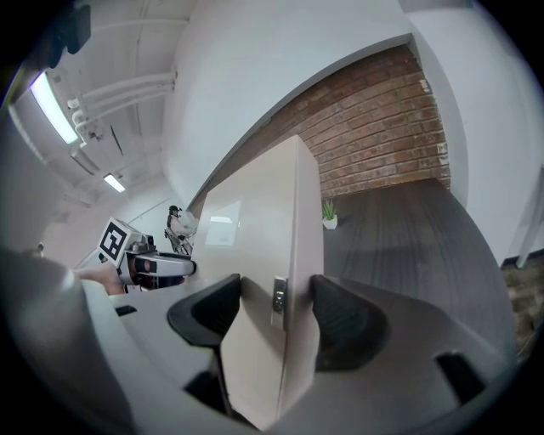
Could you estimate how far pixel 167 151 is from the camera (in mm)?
2168

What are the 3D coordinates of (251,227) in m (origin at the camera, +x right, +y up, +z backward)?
(-0.022, -0.013, -0.109)

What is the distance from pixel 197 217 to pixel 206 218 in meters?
4.14

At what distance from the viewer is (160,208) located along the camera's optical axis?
3296 millimetres

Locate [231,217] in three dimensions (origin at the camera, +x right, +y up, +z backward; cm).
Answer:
(-4.6, -0.6, -12.7)

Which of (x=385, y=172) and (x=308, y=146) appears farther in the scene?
(x=308, y=146)

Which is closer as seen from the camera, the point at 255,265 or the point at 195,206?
the point at 255,265

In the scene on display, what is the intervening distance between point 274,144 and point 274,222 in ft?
3.13

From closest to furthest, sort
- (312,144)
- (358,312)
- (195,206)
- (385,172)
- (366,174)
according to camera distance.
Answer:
(358,312)
(385,172)
(366,174)
(312,144)
(195,206)

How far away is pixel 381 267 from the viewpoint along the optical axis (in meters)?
0.27

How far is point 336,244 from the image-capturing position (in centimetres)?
44.3

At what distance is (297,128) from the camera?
729 mm

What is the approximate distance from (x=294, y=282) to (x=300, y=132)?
877mm

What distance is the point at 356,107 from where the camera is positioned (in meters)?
0.47

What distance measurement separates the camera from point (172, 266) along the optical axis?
0.16 meters

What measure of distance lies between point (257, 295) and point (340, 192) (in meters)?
0.86

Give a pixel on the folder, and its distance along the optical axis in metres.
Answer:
(267,222), 0.102 metres

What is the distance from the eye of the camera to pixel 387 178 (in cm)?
56.7
